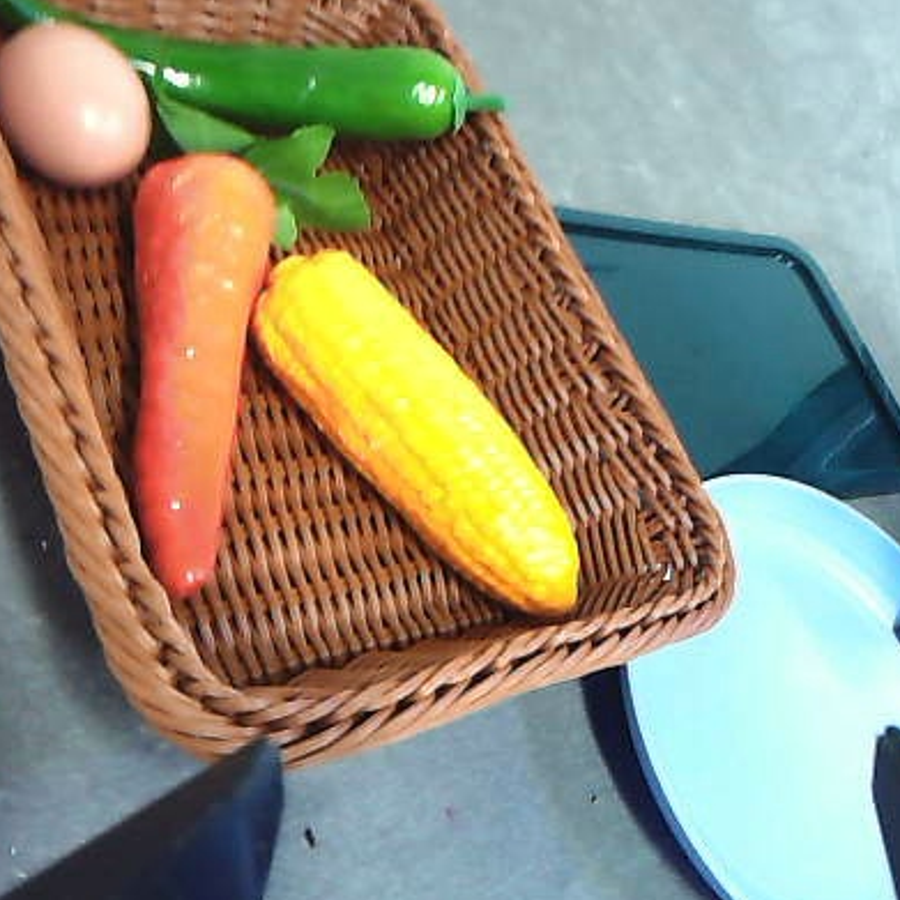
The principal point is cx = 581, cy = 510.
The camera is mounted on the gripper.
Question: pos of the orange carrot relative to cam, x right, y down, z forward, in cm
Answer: (-10.8, -4.5, 29.5)

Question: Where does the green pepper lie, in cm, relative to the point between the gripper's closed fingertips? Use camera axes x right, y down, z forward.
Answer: (-11.0, -17.8, 24.2)

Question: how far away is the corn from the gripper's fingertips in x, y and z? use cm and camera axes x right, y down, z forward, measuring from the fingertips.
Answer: (-5.1, -5.4, 18.9)

